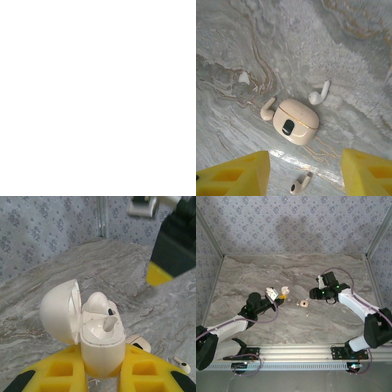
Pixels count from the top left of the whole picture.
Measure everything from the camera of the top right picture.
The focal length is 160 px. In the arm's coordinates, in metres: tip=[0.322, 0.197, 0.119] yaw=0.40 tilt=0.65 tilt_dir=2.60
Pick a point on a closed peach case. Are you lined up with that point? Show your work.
Closed peach case: at (295, 127)
Going straight down, the gripper lands at: (340, 132)
Error right in the picture ≈ -0.045 m
Error up in the picture ≈ 0.007 m
Picture right, in the arm's axes = (cos(yaw), sin(yaw)) = (cos(0.40), sin(0.40)) = (0.921, 0.389)
Picture up, in the arm's axes = (-sin(yaw), cos(yaw)) = (-0.389, 0.921)
Move = error right × picture right + error up × picture up = -0.045 × (0.921, 0.389) + 0.007 × (-0.389, 0.921) = (-0.044, -0.011) m
Target = tip + move = (0.322, 0.197) + (-0.044, -0.011) = (0.278, 0.186) m
Distance to move = √((-0.044)² + (-0.011)²) = 0.045 m
Lined up (within 0.02 m)? 0.045 ≥ 0.02, so no
